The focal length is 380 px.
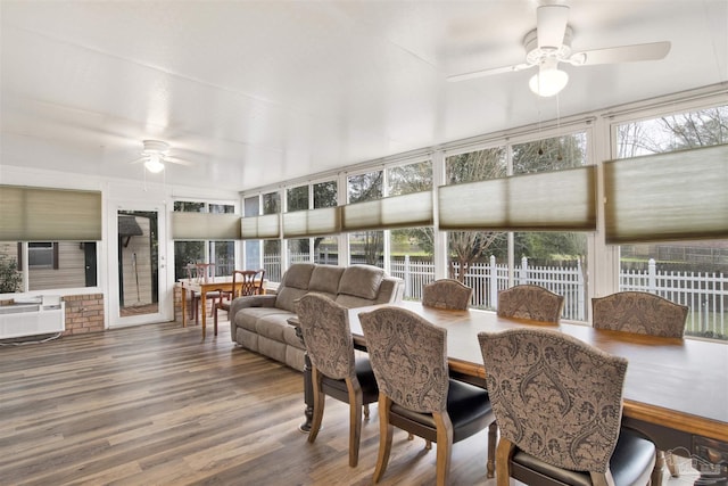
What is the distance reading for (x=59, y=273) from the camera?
579 cm

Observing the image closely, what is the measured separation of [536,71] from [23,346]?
6798mm

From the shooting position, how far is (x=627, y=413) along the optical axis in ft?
4.30

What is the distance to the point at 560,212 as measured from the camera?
131 inches

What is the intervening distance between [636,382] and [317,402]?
185 centimetres

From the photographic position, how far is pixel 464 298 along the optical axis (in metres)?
3.10

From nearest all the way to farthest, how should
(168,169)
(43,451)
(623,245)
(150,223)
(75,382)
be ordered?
(43,451) < (623,245) < (75,382) < (168,169) < (150,223)

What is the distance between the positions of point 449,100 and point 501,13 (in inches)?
46.6

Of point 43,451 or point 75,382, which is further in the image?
point 75,382

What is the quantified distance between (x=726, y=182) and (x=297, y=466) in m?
3.37

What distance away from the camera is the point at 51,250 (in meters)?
5.72

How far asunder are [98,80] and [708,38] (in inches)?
145

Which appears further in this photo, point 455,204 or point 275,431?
point 455,204

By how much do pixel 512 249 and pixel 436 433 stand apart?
8.18 feet

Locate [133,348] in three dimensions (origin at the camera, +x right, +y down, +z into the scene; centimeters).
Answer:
(-303, 139, 499)

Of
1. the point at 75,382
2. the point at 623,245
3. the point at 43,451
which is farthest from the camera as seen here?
the point at 75,382

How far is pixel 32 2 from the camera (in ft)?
5.69

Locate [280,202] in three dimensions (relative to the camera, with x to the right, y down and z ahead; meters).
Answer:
(-1.55, -0.76, 7.02)

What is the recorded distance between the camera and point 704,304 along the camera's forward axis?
2.90 meters

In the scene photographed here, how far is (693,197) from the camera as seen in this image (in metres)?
2.68

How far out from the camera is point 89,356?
4.63 metres

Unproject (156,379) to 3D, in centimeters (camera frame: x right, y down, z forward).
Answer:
(-209, 137, 382)

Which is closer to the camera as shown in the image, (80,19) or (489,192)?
(80,19)
